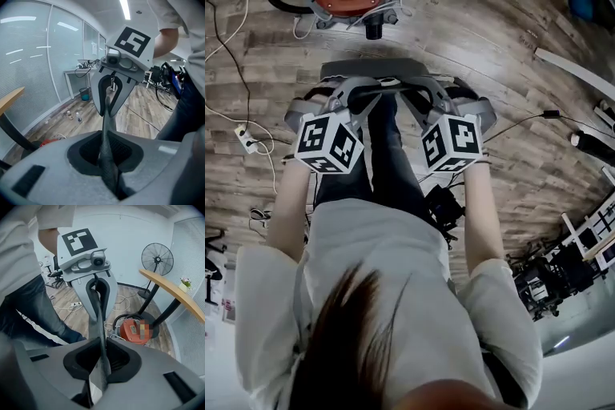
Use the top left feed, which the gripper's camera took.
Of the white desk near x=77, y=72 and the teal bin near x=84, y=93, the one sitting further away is the teal bin.
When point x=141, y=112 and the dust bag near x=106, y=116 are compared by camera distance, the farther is point x=141, y=112.
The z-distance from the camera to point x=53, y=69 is 93.4 centimetres.
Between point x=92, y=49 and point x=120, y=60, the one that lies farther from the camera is point x=92, y=49.
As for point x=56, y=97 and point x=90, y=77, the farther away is point x=90, y=77.
